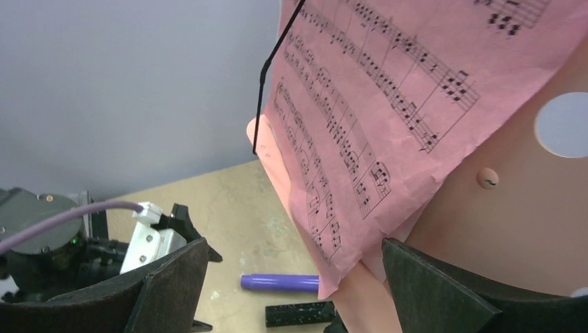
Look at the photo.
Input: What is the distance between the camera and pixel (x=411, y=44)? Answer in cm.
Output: 13.0cm
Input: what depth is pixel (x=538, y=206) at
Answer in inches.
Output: 4.0in
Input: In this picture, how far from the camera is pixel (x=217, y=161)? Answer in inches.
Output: 34.6in
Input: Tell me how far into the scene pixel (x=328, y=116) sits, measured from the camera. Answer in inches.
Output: 7.8in
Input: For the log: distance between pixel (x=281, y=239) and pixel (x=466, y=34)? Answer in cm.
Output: 66.3cm
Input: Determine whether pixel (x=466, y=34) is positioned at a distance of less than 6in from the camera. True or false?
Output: true
